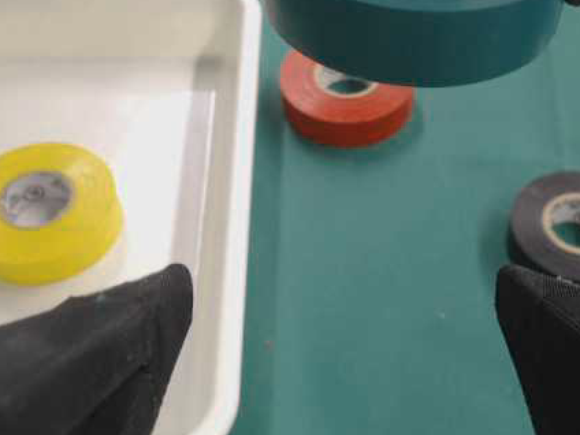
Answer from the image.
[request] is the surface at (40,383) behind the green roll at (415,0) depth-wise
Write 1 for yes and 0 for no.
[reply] 0
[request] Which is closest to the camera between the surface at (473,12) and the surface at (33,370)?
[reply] surface at (33,370)
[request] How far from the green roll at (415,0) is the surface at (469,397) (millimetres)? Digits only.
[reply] 196
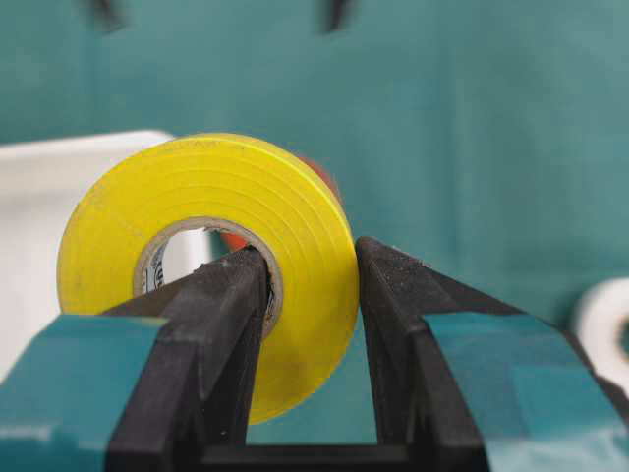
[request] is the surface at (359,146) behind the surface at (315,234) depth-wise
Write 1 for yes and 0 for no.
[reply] 1
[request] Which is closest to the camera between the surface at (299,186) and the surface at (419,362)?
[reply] surface at (419,362)
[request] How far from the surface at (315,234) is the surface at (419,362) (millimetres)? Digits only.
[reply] 66
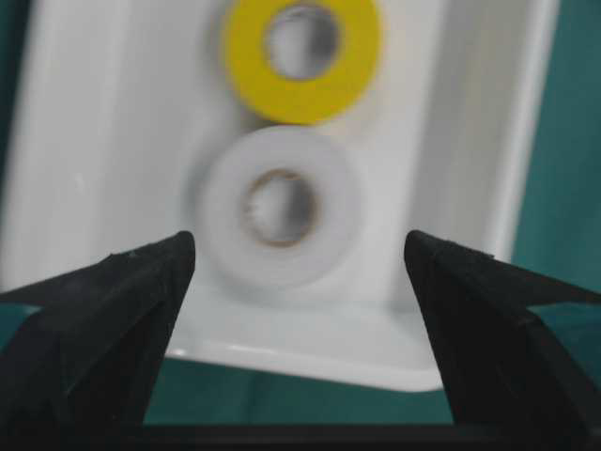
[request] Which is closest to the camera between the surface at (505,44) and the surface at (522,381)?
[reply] surface at (522,381)
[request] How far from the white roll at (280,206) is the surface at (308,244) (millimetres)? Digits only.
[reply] 29
